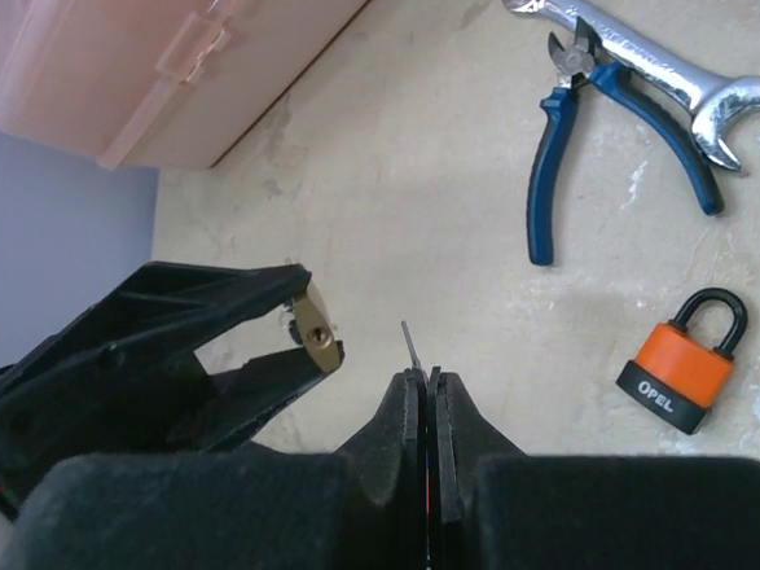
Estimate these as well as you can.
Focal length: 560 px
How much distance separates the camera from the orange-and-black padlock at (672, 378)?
about 28.5 cm

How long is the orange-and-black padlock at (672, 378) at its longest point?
about 7.2 cm

